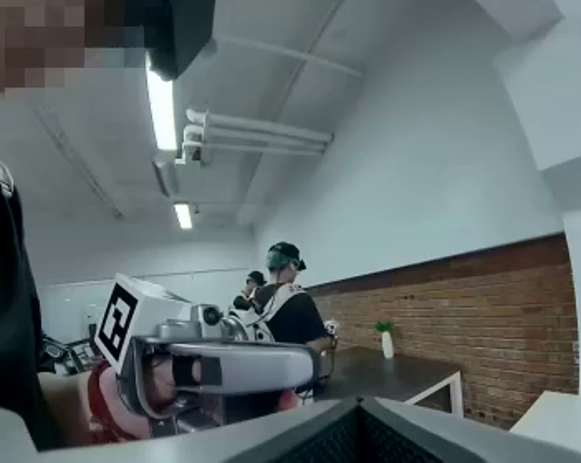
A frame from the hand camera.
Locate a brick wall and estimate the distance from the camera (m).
<500, 323>, 0.9 meters
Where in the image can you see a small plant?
<384, 343>
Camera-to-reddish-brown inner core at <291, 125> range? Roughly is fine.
I can't tell, because I don't see any reddish-brown inner core.
